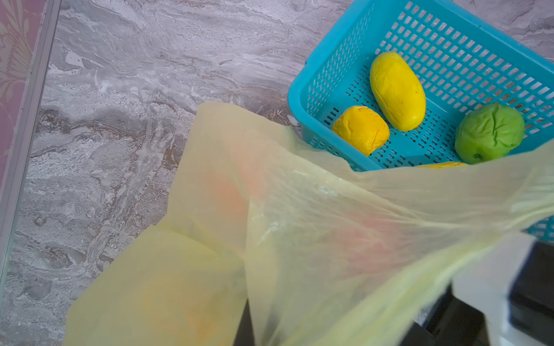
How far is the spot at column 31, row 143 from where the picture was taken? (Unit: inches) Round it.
12 inches
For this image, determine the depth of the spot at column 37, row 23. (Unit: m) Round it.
0.40 meters
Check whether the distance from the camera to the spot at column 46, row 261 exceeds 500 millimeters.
No
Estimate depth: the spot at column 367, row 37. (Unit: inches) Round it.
14 inches
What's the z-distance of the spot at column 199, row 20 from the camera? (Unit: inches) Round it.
15 inches
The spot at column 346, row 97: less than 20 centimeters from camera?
No
